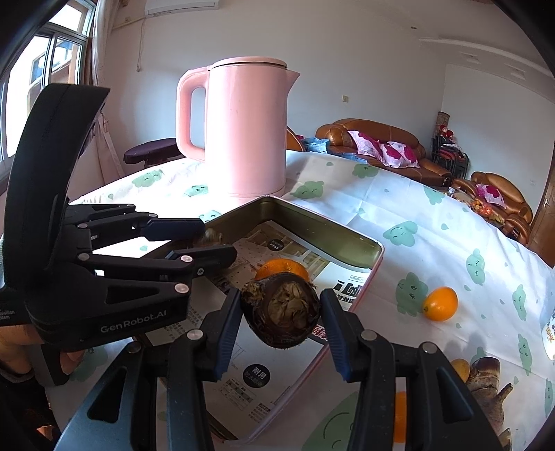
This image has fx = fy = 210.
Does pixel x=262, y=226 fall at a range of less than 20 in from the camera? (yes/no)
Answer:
yes
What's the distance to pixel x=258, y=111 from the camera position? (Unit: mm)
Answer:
256 mm
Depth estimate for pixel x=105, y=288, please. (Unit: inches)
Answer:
2.6 in
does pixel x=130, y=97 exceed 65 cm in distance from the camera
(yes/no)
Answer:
yes
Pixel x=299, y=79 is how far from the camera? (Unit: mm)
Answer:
2009 mm
